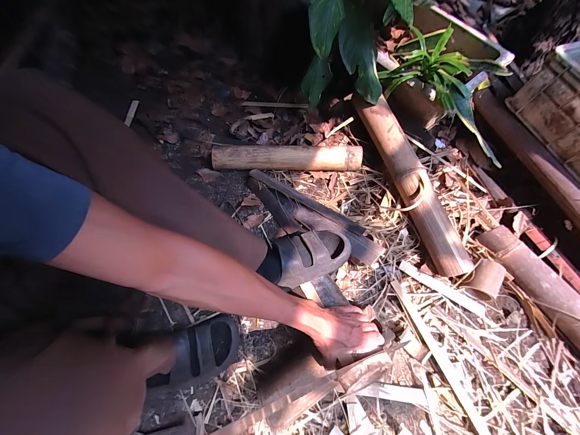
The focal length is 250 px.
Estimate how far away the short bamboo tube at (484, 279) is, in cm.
59.1
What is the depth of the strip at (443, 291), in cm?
59.2
